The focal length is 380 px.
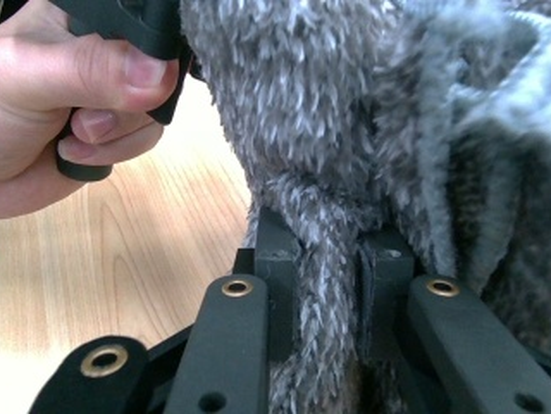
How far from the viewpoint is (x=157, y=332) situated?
209mm

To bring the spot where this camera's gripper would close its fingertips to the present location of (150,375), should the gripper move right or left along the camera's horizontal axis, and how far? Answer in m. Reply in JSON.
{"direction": "left", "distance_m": 0.032}

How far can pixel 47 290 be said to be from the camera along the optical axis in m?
0.232

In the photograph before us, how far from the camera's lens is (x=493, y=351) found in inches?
2.14

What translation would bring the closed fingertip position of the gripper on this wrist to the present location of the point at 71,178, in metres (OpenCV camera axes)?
(-0.100, -0.019, 0.052)

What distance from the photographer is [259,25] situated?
0.071 metres

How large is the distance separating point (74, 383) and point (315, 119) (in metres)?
0.063

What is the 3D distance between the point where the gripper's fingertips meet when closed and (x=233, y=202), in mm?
157

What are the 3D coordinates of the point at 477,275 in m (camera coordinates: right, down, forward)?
(0.046, 0.015, 0.083)

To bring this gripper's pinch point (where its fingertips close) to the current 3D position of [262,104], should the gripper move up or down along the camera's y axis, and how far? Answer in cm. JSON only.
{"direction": "up", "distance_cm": 2.9}

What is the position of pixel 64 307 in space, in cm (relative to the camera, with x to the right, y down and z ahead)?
(-12.4, 5.9, 22.3)

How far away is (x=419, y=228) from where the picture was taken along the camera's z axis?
82mm

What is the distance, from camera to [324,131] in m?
0.080

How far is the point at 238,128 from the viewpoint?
0.292 ft

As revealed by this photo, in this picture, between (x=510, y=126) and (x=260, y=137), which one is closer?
(x=510, y=126)

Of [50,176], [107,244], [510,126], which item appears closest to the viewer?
[510,126]

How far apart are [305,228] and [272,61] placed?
36mm

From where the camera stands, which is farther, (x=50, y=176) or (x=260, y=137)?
(x=50, y=176)

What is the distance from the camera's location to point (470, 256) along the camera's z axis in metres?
0.082

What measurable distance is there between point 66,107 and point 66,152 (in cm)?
2.4

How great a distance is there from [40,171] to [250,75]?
4.77 inches

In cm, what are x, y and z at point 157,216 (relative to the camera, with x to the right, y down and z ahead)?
(-8.1, 0.7, 26.1)

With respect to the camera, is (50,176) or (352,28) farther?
(50,176)

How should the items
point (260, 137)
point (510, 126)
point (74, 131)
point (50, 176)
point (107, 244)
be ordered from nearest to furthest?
point (510, 126) < point (260, 137) < point (74, 131) < point (50, 176) < point (107, 244)

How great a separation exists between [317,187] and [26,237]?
0.251 meters

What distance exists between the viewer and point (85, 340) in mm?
210
